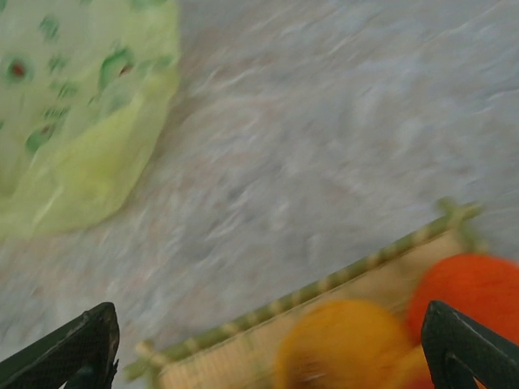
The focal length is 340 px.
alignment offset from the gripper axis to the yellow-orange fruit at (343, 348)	3.0cm to the right, then 4.2cm down
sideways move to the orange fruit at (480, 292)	8.8cm to the right
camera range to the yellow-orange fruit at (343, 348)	13.6cm
